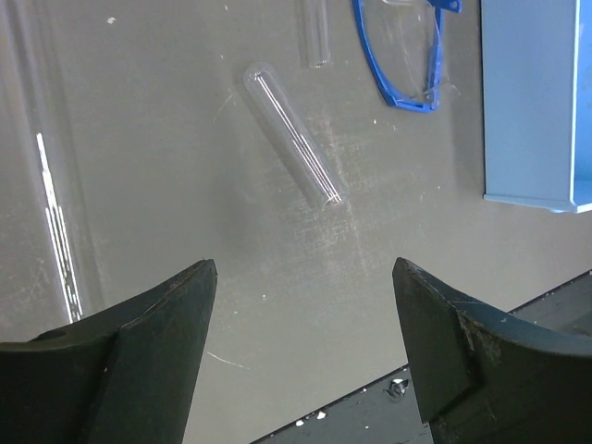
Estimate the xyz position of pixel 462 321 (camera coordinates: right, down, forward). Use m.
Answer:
(0.038, 0.023, 0.084)

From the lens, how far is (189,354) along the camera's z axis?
0.12 metres

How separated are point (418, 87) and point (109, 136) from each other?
0.20 m

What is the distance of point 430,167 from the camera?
270 mm

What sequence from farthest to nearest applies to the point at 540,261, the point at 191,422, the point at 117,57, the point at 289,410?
the point at 540,261 > the point at 289,410 > the point at 191,422 > the point at 117,57

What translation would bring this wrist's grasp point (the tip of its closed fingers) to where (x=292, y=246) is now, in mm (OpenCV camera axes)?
(-6, -3, 97)

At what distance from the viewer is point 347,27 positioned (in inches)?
9.22

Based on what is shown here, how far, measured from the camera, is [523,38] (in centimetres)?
23.2

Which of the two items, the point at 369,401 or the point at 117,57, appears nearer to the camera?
the point at 117,57

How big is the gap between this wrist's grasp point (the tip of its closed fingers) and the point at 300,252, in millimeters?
99

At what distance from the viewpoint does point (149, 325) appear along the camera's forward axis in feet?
0.29

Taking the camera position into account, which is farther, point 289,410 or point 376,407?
point 376,407

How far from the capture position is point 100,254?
0.687 feet

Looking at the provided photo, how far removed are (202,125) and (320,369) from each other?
0.624 feet

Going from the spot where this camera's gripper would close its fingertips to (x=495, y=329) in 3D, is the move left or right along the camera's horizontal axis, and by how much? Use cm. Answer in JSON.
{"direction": "right", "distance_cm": 4.1}

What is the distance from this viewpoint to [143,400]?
0.278 feet

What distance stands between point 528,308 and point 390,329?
142mm

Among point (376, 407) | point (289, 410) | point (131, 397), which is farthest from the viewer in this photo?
point (376, 407)

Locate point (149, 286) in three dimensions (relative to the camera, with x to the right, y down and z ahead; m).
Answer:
(-0.093, 0.039, 0.221)

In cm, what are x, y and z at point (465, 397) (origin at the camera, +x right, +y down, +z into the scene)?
(3.8, 4.0, 8.2)

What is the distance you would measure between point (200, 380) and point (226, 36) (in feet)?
0.72

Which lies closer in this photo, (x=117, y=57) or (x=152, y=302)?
(x=152, y=302)

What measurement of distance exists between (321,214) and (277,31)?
0.12 m

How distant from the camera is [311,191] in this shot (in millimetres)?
244

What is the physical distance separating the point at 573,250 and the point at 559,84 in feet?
0.61

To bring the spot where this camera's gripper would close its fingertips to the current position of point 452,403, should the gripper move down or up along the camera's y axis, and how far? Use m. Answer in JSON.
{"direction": "down", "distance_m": 0.026}

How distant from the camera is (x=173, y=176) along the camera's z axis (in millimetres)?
216
